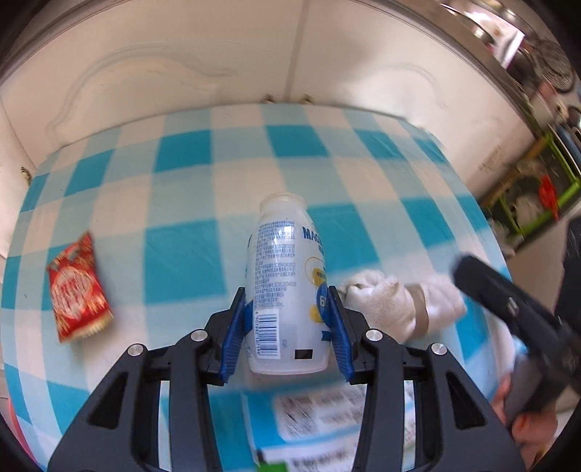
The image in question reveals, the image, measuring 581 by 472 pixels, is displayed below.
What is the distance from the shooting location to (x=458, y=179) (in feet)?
0.804

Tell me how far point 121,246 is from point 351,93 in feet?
1.065

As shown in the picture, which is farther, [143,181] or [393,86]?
[393,86]

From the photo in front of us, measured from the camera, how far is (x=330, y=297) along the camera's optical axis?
0.102m

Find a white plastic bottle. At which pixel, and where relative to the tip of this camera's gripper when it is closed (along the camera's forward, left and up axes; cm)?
(285, 283), offset (-3.8, 0.1, 1.5)

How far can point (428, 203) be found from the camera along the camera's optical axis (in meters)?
0.200

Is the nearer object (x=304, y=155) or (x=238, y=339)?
(x=238, y=339)

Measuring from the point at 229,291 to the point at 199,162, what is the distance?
0.374ft

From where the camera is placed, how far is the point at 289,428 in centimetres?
9.1

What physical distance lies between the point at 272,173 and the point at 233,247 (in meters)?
0.073

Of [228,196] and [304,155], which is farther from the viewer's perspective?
[304,155]

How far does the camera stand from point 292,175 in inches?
7.13

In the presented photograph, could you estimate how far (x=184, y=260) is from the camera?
130mm

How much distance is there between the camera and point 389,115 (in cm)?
30.5

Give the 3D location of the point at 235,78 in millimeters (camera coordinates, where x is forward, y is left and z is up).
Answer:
(204, 59, 182)

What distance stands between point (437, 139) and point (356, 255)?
36.9 cm

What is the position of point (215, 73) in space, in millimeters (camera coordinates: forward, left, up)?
(189, 80, 182)

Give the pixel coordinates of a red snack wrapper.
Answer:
(78,291)

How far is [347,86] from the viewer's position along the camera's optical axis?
247 mm
